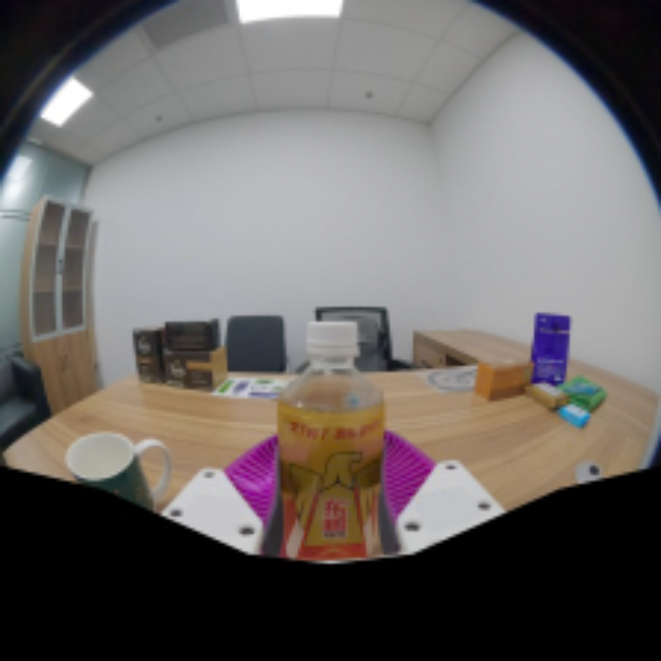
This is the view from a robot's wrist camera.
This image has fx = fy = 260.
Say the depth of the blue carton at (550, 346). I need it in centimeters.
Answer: That's 47.7 cm.
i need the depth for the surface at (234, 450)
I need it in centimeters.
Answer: About 33.3 cm.
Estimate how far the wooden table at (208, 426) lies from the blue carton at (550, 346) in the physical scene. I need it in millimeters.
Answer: ~794 mm
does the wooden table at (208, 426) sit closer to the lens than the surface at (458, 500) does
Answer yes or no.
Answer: no
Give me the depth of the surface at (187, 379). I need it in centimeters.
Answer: I'd say 56.2 cm.
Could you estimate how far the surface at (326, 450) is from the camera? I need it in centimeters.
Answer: Estimated at 10.3 cm.
